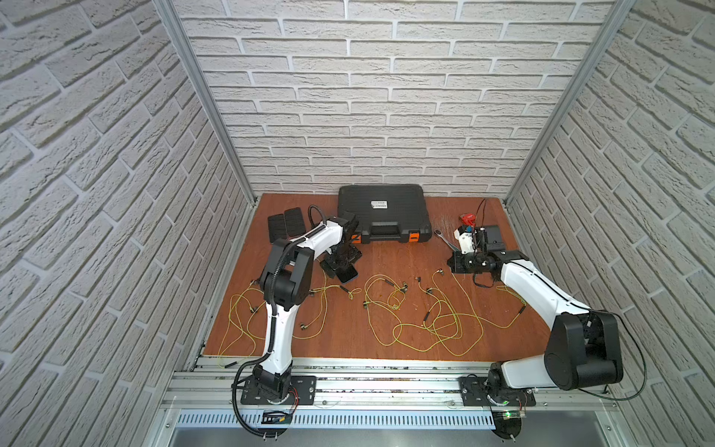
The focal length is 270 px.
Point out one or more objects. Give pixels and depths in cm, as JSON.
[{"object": "black plastic tool case", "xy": [379, 209], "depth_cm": 109.9}, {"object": "black smartphone", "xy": [294, 225], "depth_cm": 115.1}, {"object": "purple-edged smartphone", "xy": [277, 225], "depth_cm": 113.2}]
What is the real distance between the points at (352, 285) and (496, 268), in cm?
50.0
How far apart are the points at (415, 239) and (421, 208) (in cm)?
14.6
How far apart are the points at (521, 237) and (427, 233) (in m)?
0.456
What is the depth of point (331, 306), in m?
0.919
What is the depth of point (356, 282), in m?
0.973
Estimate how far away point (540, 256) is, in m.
1.057
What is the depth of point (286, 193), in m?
1.240
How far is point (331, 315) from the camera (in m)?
0.898
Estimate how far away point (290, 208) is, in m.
1.186
